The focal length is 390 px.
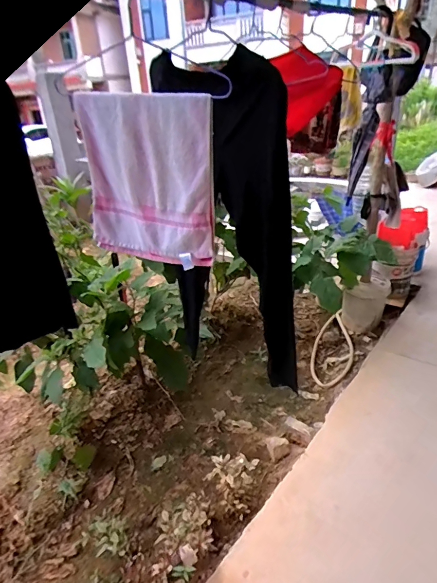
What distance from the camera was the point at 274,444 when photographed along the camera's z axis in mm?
1746

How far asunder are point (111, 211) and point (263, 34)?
2.342 ft

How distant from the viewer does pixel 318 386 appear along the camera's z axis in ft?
7.05

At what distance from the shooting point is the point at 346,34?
1.55m

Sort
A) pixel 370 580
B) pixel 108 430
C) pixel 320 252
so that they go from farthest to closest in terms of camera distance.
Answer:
1. pixel 320 252
2. pixel 108 430
3. pixel 370 580

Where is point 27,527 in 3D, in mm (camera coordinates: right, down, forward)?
(-731, 902, 1486)

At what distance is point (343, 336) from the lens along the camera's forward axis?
98.22 inches

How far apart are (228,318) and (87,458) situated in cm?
130.0

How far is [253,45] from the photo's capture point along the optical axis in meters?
1.17

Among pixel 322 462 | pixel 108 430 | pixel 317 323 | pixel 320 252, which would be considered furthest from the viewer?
pixel 317 323

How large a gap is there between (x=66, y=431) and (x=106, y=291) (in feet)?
2.17

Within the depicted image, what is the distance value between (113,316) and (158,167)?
0.89 m

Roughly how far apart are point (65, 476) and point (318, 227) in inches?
71.27

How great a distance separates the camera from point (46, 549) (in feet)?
4.73

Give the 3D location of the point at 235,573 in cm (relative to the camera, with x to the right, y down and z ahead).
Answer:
(5.4, 88.6, 122.2)

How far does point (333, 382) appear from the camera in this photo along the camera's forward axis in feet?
7.02

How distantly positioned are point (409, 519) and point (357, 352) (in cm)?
109.0

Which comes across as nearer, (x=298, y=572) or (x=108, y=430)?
(x=298, y=572)

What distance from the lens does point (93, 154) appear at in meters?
0.89

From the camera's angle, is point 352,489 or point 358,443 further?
point 358,443

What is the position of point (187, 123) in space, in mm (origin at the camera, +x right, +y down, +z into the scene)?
(-63, -337, 780)

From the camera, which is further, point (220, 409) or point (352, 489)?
point (220, 409)

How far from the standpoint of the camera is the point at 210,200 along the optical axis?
838 millimetres
